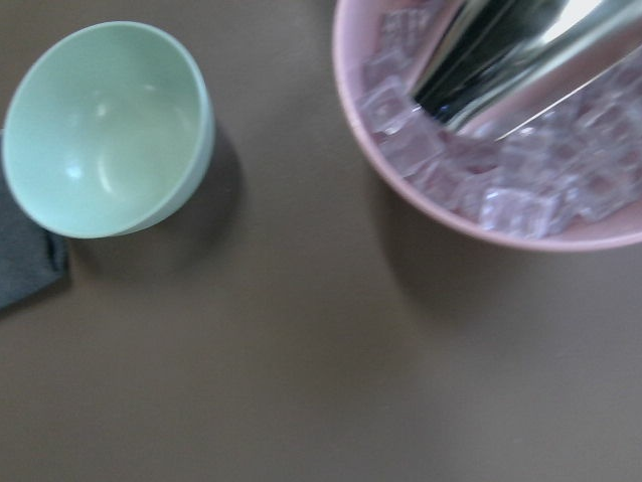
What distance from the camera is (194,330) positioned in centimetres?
33.5

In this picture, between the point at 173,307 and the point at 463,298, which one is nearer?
the point at 463,298

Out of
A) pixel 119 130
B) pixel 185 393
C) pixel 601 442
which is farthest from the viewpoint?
pixel 119 130

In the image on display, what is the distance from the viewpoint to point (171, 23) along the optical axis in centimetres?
37.1

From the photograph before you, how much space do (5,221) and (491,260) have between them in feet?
1.193

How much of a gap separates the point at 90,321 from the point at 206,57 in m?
0.220

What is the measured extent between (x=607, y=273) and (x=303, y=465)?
232 mm

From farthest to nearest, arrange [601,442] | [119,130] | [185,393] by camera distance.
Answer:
[119,130]
[185,393]
[601,442]

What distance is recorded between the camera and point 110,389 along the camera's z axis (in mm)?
344

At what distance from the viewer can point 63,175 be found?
344mm

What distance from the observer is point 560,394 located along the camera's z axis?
11.33 inches

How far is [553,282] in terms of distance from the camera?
297 millimetres

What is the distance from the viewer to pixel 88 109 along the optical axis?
0.352 metres

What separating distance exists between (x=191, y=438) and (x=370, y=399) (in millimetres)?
130

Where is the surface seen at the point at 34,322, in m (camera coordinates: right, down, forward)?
(-0.222, 0.063, 0.361)

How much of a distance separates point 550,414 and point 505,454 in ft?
0.123

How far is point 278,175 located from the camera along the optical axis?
338 millimetres

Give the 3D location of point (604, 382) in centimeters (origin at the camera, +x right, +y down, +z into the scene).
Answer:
(17.4, 8.7, 28.4)

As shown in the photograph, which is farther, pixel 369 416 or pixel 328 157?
pixel 328 157

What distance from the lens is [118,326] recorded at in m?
0.347

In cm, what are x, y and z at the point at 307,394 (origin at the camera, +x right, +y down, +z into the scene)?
(-0.9, 10.4, 31.6)

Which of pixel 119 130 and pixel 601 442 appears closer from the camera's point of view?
pixel 601 442

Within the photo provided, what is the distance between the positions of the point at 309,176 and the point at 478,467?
220 mm
